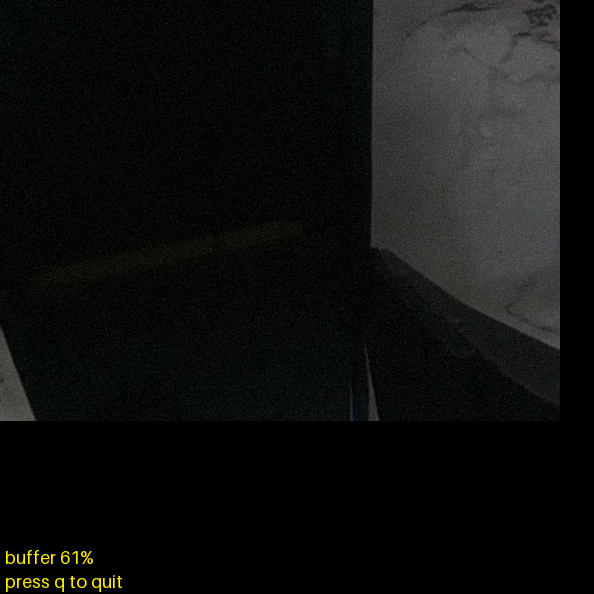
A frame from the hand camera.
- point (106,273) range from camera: 138 mm
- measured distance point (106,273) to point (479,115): 83 mm
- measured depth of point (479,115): 151 mm
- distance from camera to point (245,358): 152 mm
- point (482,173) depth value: 156 mm
